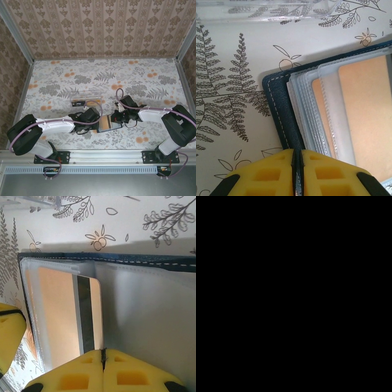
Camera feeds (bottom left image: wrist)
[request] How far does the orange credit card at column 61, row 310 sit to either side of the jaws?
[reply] left by 2.3 centimetres
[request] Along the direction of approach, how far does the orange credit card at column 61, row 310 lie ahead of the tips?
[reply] 2.7 centimetres
